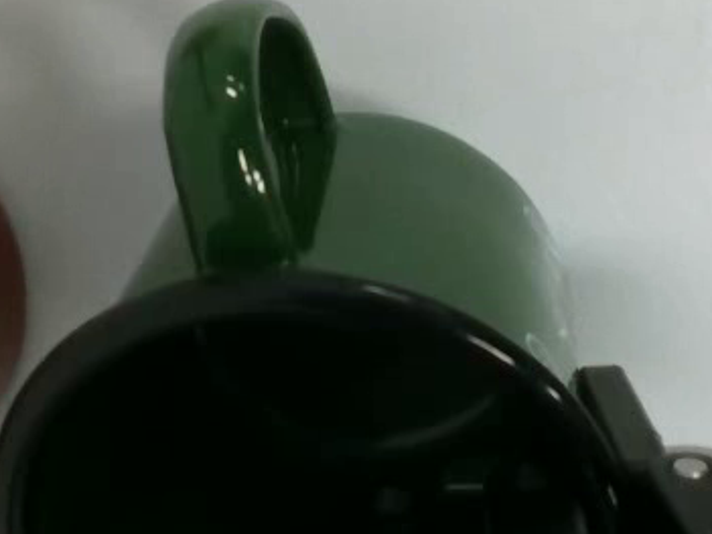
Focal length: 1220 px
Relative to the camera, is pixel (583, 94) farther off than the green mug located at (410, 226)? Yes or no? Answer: Yes.
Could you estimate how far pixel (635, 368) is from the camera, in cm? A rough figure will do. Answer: Estimated at 26 cm.
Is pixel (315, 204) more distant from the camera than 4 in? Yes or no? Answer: Yes.
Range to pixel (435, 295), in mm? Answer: Estimated at 150 mm.
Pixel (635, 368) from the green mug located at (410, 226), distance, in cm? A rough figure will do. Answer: Close to 10 cm.
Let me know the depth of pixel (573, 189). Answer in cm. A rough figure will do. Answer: Roughly 25 cm.
